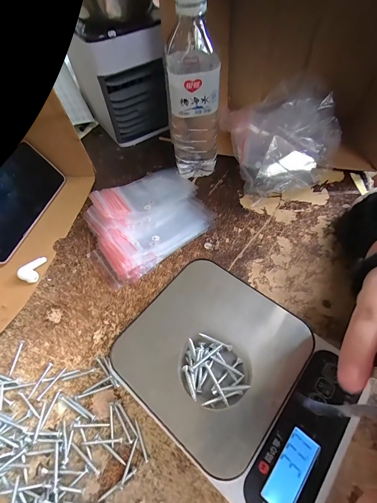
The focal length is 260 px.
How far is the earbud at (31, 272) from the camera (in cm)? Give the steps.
Edges: (41, 257), (30, 284)
Actual size ≈ 3.6 cm
Size in pixels = √((41 − 30)² + (284 − 257)²) = 29 px
Depth = focal length × actual size / size in pixels = 260 × 3.6 / 29 = 32.3 cm
